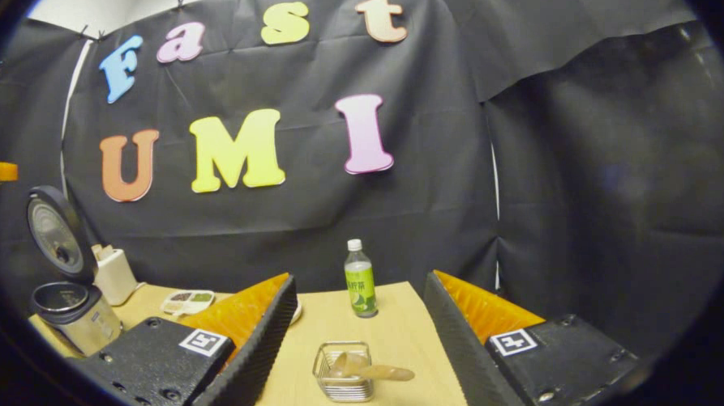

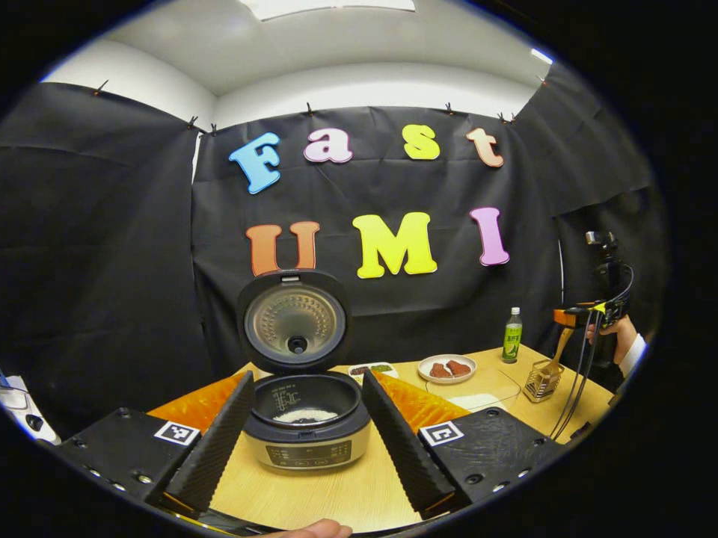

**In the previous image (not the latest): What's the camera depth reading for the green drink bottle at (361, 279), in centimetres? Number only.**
55.9

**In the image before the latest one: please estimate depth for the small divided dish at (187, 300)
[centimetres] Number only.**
59.4

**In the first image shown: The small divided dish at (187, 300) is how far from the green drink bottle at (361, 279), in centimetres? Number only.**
53.6

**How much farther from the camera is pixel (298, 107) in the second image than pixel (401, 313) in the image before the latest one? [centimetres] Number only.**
43.9

